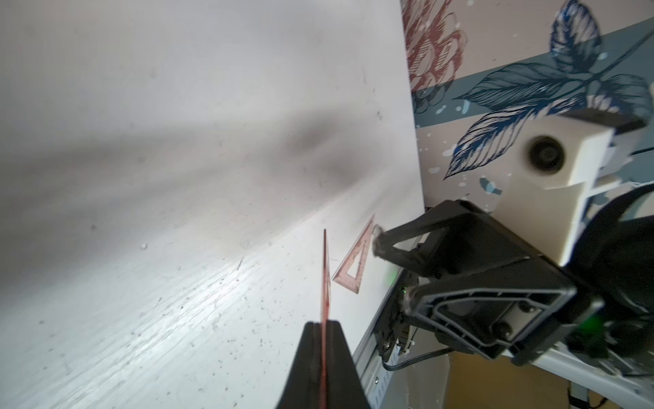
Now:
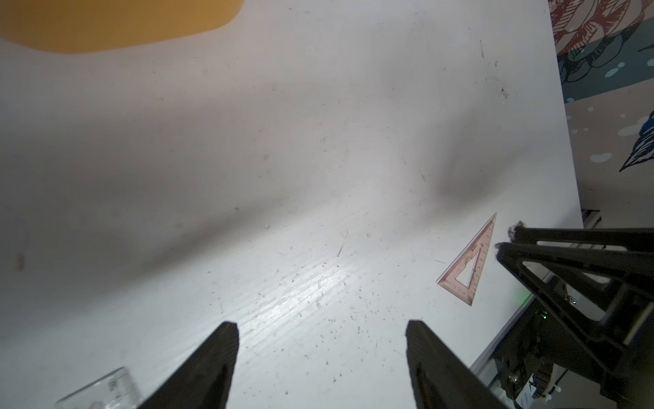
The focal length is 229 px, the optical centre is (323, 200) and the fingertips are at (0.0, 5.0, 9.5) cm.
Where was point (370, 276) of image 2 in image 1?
[272, 284]
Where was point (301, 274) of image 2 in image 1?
[193, 297]
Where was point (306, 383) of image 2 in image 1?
out of view
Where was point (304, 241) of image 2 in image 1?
[196, 259]
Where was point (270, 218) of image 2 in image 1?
[148, 236]
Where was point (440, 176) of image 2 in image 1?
[335, 181]
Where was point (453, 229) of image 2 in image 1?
[345, 229]
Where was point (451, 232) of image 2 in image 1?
[343, 232]
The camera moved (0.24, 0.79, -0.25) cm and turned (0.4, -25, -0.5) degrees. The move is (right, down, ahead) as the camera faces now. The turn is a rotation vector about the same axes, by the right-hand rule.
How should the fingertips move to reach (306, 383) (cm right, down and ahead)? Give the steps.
Same point in image 1: out of view, so can't triangulate
Estimated depth: about 18.3 cm
Right of the camera: about -1.4 cm
Down from the camera: about 13.7 cm
Offset = (right, down, depth) - fingertips = (-1.4, 13.7, 18.3) - (0.0, 5.0, 9.5) = (-1.4, 8.7, 8.8) cm
Between the fingers? no
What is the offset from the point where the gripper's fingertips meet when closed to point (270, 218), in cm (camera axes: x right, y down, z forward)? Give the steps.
Same point in image 1: (148, 236)
Lens distortion: small, but non-square pixels can throw off triangulation
Estimated depth: about 17.2 cm
Right of the camera = (x - centre x) * depth / focal length = (270 - 323) * 17.2 / 229 = -4.0 cm
Down from the camera = (y - centre y) * depth / focal length = (218 - 200) * 17.2 / 229 = 1.4 cm
Offset = (right, down, depth) - fingertips = (-4.0, 1.4, 17.2) - (0.0, 5.0, 9.5) = (-4.0, -3.6, 7.7) cm
Between the fingers? no
